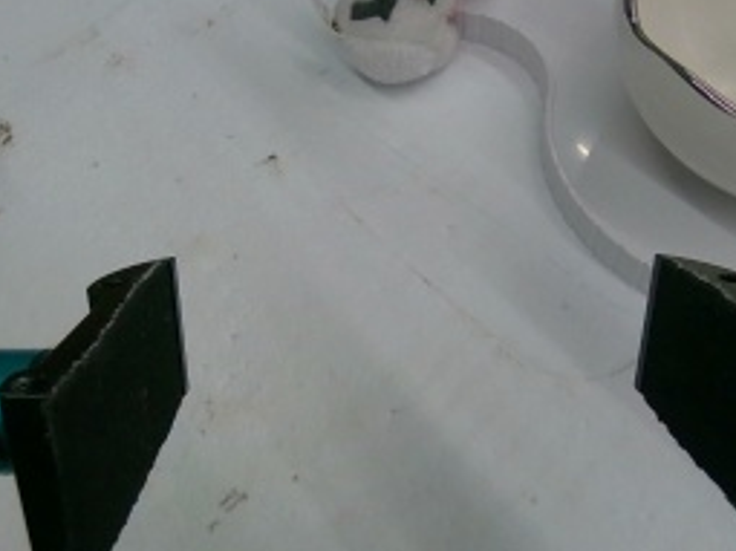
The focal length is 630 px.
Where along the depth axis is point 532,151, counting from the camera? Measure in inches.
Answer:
I'd say 9.9 inches.
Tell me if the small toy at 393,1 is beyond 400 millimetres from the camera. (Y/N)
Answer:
N
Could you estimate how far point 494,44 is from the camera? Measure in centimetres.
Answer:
Estimated at 28.6 centimetres.
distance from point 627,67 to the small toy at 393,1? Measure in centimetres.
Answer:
Around 9.8 centimetres.
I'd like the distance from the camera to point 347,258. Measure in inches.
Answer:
The depth is 9.4 inches.
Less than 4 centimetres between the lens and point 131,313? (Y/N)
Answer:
N
